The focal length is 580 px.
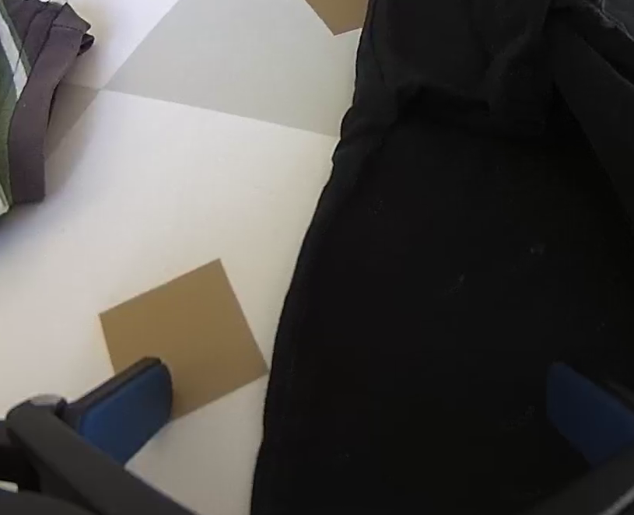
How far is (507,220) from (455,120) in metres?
0.046

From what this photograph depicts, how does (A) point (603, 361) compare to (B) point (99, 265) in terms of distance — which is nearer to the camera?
(A) point (603, 361)

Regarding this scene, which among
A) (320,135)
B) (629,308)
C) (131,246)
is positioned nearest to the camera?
(629,308)

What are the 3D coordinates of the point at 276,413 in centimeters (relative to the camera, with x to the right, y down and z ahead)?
(-1.1, 4.1, 15.0)

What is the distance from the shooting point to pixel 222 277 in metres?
0.182

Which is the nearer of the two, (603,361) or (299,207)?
(603,361)

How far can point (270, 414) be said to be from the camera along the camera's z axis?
0.151m

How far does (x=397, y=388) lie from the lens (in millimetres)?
154

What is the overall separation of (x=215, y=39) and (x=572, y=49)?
15.7 centimetres

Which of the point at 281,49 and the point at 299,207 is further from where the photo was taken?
the point at 281,49

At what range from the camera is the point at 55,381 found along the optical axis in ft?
0.526

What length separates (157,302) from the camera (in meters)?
0.176

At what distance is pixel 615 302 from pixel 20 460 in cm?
16.7

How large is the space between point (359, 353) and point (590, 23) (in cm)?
12.9

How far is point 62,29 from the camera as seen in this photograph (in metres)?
0.223

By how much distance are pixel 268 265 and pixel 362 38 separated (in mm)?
115

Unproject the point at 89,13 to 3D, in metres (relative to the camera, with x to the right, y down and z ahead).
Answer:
(-0.120, -0.125, 0.267)

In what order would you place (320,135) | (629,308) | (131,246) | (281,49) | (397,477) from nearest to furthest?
1. (397,477)
2. (629,308)
3. (131,246)
4. (320,135)
5. (281,49)

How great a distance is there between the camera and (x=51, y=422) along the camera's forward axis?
0.084 metres

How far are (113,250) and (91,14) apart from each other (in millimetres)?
154

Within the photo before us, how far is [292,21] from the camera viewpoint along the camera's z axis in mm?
258

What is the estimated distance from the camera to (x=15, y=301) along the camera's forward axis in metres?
0.175

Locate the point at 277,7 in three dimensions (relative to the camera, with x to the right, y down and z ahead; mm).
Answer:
(-21, -121, 265)
